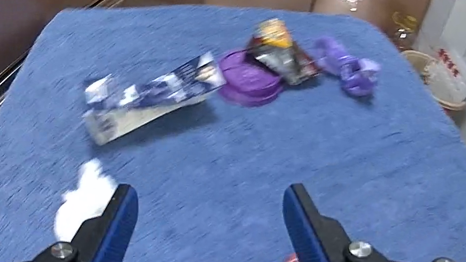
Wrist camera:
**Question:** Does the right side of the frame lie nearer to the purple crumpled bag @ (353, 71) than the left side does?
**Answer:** yes

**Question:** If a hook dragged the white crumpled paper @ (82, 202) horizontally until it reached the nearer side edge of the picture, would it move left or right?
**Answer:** left

